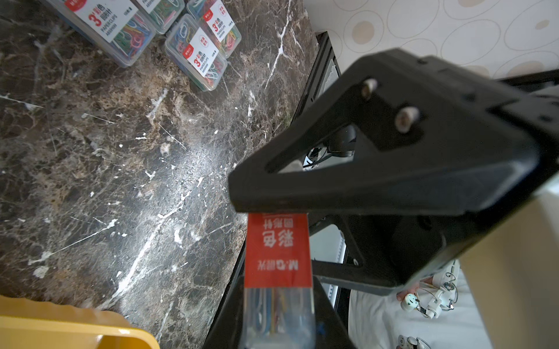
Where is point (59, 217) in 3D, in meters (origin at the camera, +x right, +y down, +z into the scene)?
(-0.194, 0.036, 0.174)

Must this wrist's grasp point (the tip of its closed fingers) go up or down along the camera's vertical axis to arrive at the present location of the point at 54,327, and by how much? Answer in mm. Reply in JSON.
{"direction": "down", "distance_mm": 46}

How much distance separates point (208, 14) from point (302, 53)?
11.07 inches

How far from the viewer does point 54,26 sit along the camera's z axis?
168mm

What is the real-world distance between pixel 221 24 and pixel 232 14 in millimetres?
64

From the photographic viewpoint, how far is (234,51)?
0.318 metres

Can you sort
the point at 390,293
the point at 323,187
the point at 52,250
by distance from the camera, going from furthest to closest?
the point at 52,250 > the point at 390,293 > the point at 323,187

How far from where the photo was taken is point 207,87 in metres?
0.263

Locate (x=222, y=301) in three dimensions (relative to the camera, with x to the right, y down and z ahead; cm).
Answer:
(-8.8, 19.5, 31.9)

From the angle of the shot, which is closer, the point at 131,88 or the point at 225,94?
the point at 131,88

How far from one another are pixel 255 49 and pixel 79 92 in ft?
0.870

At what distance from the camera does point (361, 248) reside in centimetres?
12.2

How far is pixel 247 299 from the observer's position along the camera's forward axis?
0.225 feet

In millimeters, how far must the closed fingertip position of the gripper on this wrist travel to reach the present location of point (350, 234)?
60

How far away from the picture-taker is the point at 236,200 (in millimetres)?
72

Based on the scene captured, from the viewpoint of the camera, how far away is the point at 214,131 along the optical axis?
11.61 inches

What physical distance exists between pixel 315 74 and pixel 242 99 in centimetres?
28.0

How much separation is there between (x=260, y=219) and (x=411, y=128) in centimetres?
6.1

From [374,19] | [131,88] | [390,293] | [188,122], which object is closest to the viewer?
[390,293]

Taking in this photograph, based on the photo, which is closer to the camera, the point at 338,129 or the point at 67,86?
the point at 338,129

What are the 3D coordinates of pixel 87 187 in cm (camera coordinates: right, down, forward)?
(-18.2, 1.2, 18.8)

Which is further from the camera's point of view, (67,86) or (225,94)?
(225,94)

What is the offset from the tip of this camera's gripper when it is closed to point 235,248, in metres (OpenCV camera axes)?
(-0.071, 0.069, 0.242)

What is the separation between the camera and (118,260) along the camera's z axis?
20.9 cm

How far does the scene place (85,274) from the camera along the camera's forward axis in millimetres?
189

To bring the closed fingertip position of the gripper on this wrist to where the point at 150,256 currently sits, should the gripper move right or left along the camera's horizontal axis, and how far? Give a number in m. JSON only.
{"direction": "left", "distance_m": 0.151}

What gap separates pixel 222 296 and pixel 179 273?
0.313 feet
